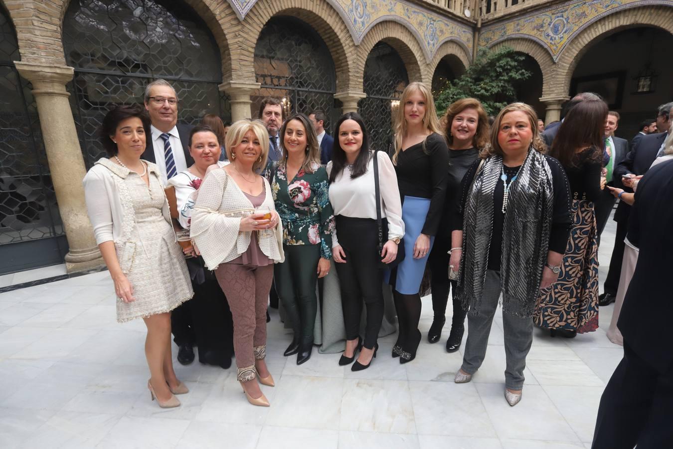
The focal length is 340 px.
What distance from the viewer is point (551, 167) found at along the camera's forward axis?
6.37ft

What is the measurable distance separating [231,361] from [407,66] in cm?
832

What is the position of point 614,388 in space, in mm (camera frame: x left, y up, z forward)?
(-1219, -717, 1470)

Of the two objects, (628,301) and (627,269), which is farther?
(627,269)

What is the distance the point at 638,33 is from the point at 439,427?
45.6ft

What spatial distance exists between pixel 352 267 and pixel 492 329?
174 cm

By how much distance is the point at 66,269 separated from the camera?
4.88 m

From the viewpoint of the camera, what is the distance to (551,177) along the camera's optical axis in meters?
1.91

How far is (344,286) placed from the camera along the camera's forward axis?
262 cm

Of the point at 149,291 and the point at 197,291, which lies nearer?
the point at 149,291

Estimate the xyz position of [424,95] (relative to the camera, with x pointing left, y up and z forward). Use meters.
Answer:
(-0.62, 0.91, 2.37)

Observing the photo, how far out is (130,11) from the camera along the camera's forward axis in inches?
205

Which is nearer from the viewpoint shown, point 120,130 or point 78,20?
point 120,130

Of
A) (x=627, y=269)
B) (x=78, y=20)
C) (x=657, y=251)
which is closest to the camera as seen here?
(x=657, y=251)

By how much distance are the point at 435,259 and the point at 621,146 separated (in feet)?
9.24

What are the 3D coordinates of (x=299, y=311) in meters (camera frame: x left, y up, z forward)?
(0.32, -0.74, 2.89)

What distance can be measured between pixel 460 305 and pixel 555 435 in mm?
994

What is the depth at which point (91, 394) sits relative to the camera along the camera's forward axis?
2.44 m

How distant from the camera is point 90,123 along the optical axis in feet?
16.8

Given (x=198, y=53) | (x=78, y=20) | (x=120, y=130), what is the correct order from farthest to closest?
(x=198, y=53)
(x=78, y=20)
(x=120, y=130)

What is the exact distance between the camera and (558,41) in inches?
335

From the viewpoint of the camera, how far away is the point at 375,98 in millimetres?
8547

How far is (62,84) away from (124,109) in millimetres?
3568
